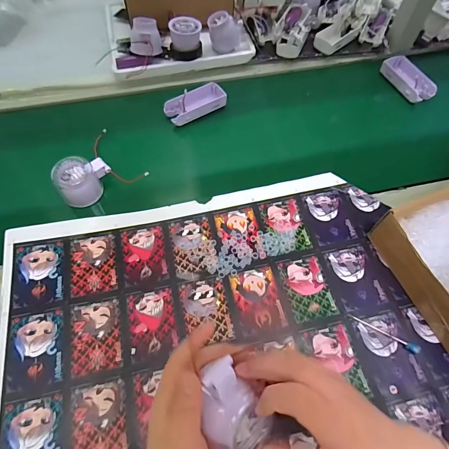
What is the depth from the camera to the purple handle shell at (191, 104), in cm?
59.1
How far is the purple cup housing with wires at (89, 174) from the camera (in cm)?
50.2
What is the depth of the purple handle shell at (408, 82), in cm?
62.4
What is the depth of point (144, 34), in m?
0.56
